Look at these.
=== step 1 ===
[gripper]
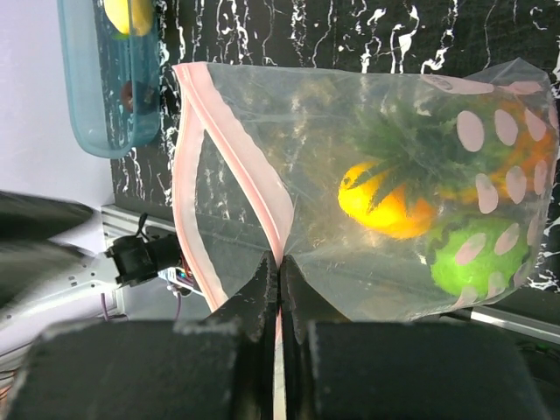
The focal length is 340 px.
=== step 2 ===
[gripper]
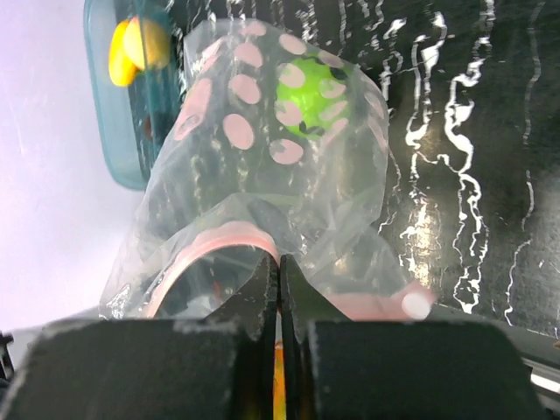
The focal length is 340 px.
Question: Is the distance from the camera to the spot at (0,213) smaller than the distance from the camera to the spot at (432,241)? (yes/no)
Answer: no

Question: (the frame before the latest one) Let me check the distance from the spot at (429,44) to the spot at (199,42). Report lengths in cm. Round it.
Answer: 37cm

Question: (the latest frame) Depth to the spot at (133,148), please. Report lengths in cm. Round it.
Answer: 80cm

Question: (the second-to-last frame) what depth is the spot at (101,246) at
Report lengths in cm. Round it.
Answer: 90cm

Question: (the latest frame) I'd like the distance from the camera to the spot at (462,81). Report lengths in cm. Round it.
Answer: 31cm

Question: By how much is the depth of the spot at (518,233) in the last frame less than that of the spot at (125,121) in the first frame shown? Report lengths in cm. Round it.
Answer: 44cm

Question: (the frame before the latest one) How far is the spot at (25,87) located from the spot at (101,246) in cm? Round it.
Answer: 41cm

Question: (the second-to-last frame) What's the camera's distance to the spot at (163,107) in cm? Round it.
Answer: 65cm

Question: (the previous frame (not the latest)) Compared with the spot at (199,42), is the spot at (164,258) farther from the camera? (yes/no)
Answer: yes

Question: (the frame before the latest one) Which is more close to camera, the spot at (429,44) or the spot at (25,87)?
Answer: the spot at (429,44)

